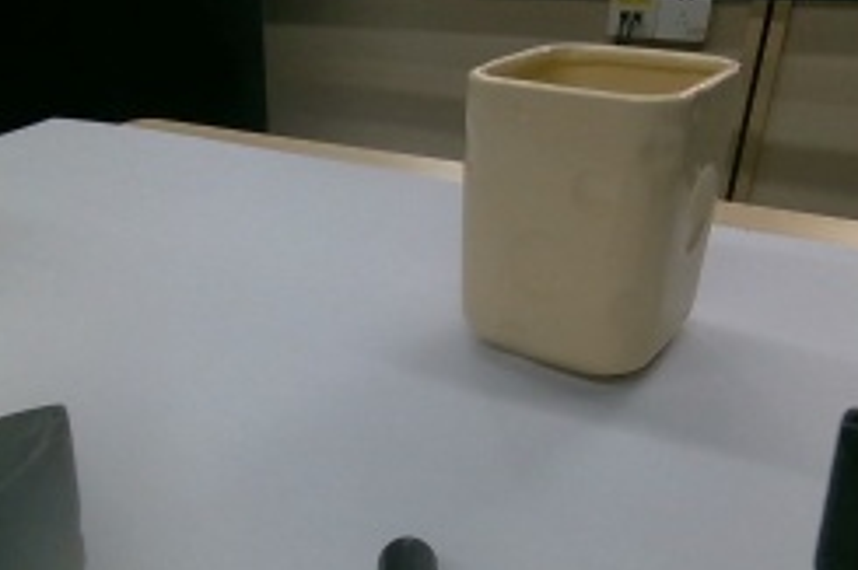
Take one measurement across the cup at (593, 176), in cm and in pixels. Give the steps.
Physical size ≈ 13.5 cm
Edge pixels: (575, 373), (606, 45)
Apparent size = √((606 - 575)² + (373 - 45)²) = 329 px
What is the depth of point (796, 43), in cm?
125.5
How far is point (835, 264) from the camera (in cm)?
38.0
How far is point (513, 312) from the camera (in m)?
0.300
